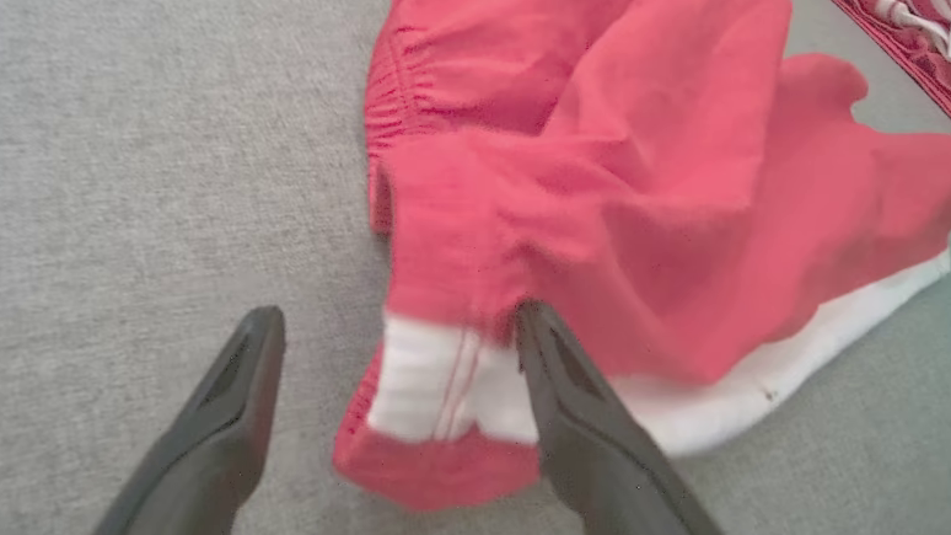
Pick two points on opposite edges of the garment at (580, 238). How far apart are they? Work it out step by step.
True size ≈ 16.2 cm
Opposite edges: (375, 48), (768, 412)
Size in pixels = √((768 − 375)² + (412 − 48)²) = 536 px
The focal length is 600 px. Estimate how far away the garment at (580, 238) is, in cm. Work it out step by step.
Distance = focal length × true size / size in pixels = 600 × 16.2 / 536 = 18.1 cm
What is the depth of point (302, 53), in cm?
19.8
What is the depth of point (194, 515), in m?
0.07
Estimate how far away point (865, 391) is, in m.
0.21
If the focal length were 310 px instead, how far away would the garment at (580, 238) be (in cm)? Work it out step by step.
Distance = focal length × true size / size in pixels = 310 × 16.2 / 536 = 9.4 cm
